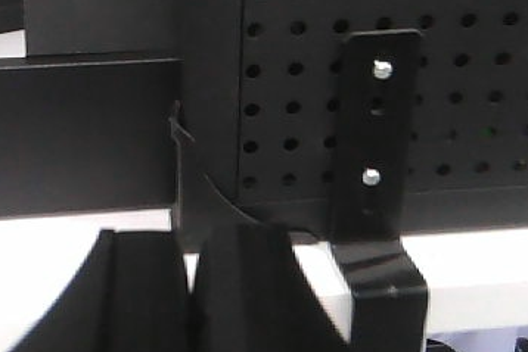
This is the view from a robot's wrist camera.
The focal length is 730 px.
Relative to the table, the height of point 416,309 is 0.0 in.
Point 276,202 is 1.0 in above the table.
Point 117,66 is 2.8 in above the table.
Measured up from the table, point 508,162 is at 1.4 in.
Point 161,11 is 3.4 in above the table.
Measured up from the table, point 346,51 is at 3.5 in.
